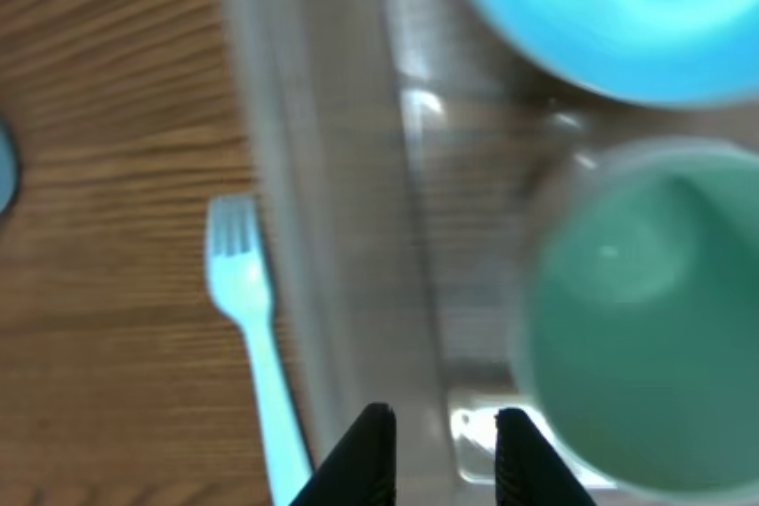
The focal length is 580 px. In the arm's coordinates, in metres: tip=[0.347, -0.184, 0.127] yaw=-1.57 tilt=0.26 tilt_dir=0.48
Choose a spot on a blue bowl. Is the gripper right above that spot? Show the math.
Blue bowl: pixel (678, 4)
Spot straight below the gripper: (488, 236)
Offset right in the image ≈ 0.057 m
Offset up in the image ≈ 0.082 m
Image right, in the arm's axes = (cos(yaw), sin(yaw)) = (cos(-1.57), sin(-1.57)) = (0.001, -1.000)
Image up, in the arm's axes = (-sin(yaw), cos(yaw)) = (1.000, 0.001)
Move = offset right · image right + offset up · image up = 0.057 · (0.001, -1.000) + 0.082 · (1.000, 0.001) = (0.082, -0.057) m
Target = tip + move = (0.347, -0.184) + (0.082, -0.057) = (0.429, -0.241) m
Distance to move = √(0.082² + (-0.057)²) = 0.100 m
Lined up (within 0.02 m)? 0.100 ≥ 0.02, so no
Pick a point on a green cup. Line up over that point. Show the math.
Green cup: pixel (717, 337)
Spot straight below the gripper: (488, 236)
Offset right in the image ≈ 0.070 m
Offset up in the image ≈ -0.012 m
Image right, in the arm's axes = (cos(yaw), sin(yaw)) = (cos(-1.57), sin(-1.57)) = (0.001, -1.000)
Image up, in the arm's axes = (-sin(yaw), cos(yaw)) = (1.000, 0.001)
Move = offset right · image right + offset up · image up = 0.070 · (0.001, -1.000) + (-0.012) · (1.000, 0.001) = (-0.012, -0.070) m
Target = tip + move = (0.347, -0.184) + (-0.012, -0.070) = (0.335, -0.254) m
Distance to move = √((-0.012)² + (-0.070)²) = 0.071 m
Already lined up (within 0.02 m)? 0.071 ≥ 0.02, so no
